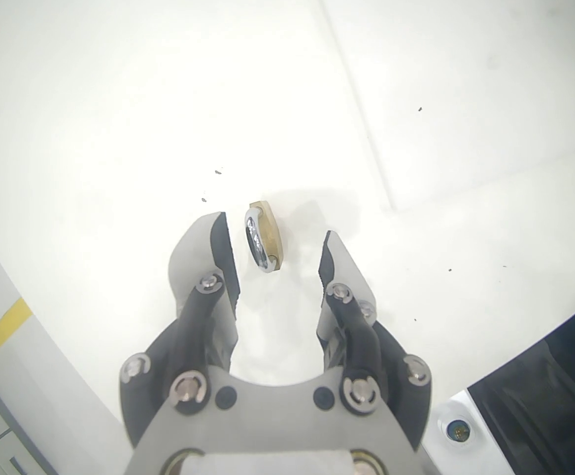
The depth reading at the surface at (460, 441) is 44.6 cm.
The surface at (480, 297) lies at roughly 16.8 cm from the camera.
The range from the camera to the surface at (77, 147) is 17.4 cm.
